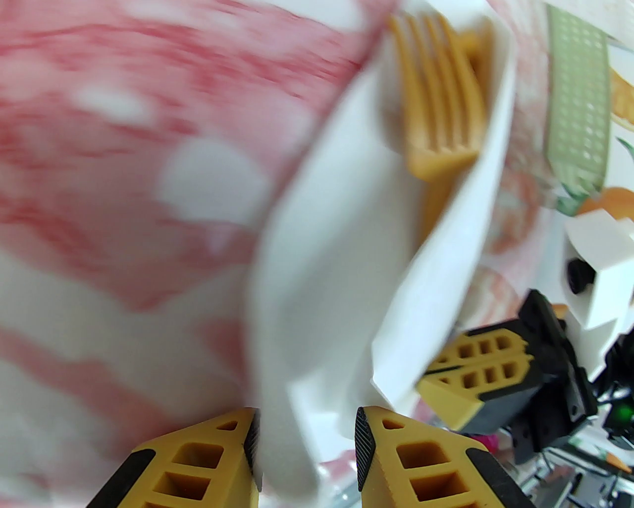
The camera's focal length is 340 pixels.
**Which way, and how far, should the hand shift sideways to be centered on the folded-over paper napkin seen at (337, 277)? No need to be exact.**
14 mm to the right

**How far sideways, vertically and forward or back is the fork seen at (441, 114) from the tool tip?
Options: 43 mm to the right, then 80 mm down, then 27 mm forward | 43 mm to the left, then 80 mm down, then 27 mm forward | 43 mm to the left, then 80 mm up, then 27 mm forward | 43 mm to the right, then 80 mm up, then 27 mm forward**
43 mm to the right, then 80 mm up, then 27 mm forward

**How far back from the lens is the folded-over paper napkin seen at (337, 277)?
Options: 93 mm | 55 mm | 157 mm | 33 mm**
93 mm

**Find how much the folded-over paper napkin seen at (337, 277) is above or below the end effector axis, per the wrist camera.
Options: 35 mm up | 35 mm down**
35 mm up

